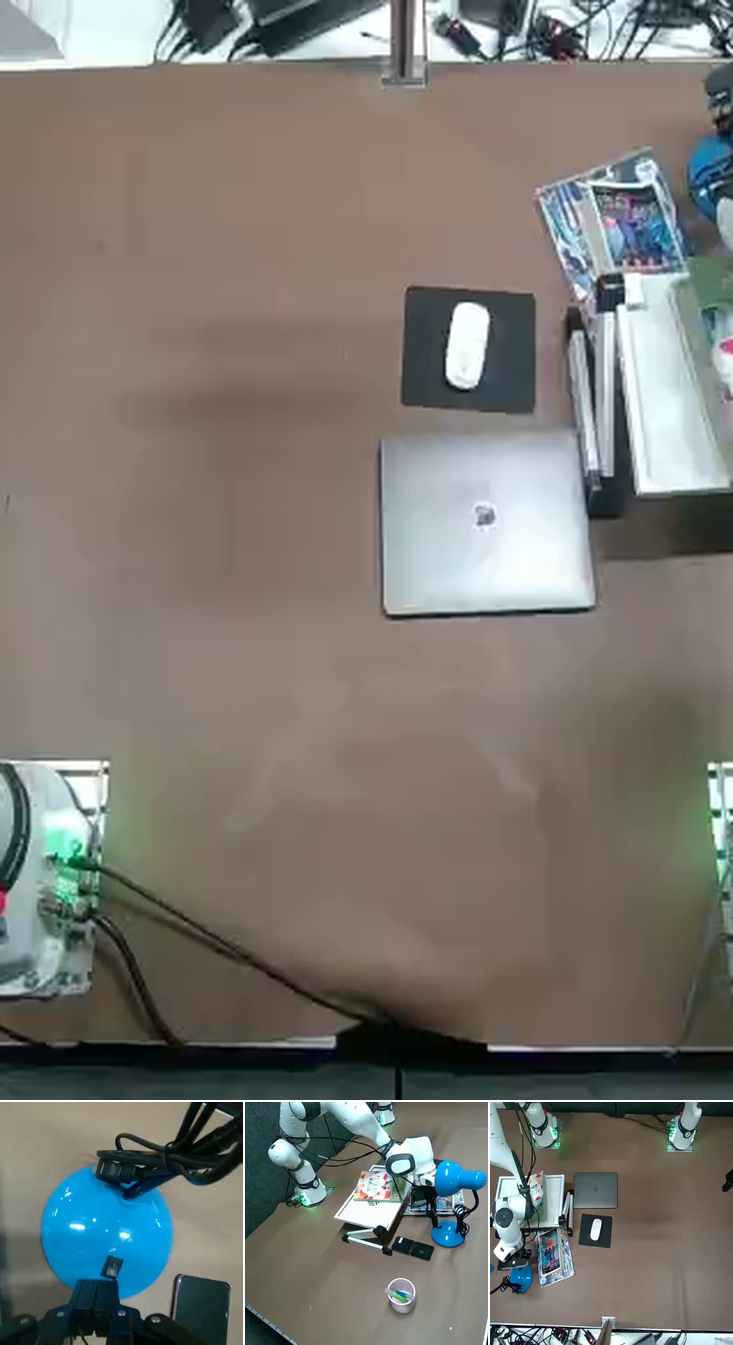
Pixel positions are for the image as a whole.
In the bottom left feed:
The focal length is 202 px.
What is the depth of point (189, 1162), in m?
0.100
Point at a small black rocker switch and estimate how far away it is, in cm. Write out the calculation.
Location: (111, 1268)
Opposite edges: (108, 1277), (115, 1257)
Span in pixels = √((115 - 108)² + (1277 - 1257)²) = 21 px
Physical span ≈ 1.8 cm
Depth = focal length · physical span / span in pixels = 202 · 1.8 / 21 = 17.3 cm
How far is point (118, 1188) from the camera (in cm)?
18.9
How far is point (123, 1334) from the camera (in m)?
0.082
